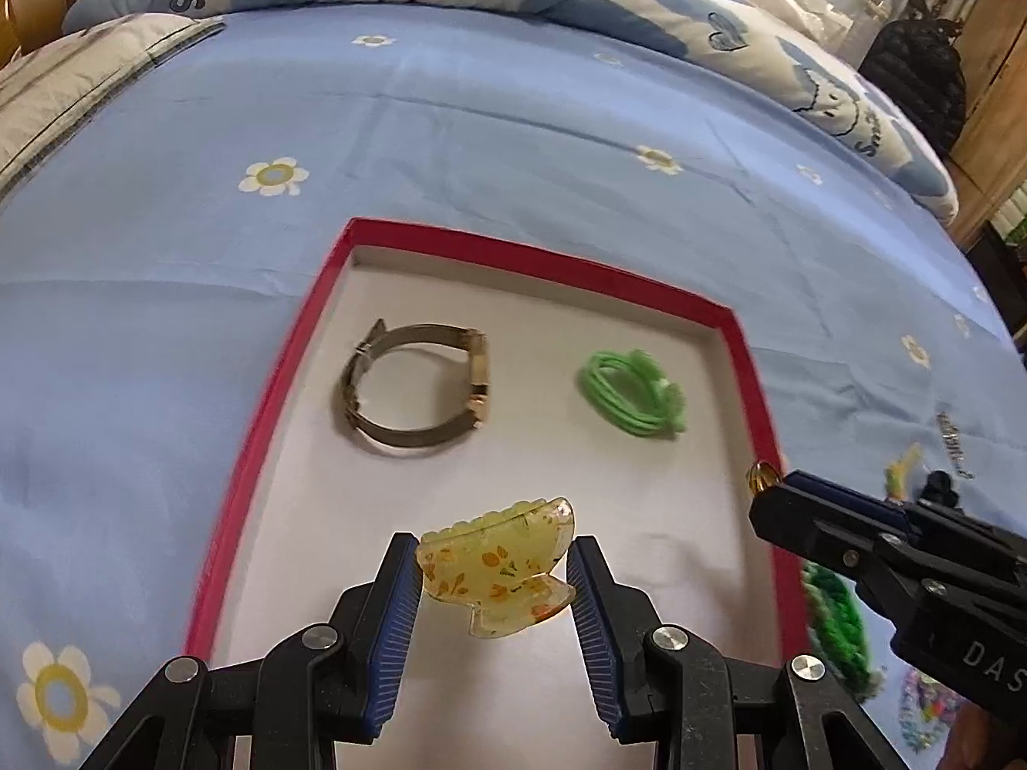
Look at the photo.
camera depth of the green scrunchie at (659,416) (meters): 0.21
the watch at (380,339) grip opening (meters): 0.06
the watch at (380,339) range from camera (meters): 0.20
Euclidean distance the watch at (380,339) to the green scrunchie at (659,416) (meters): 0.13
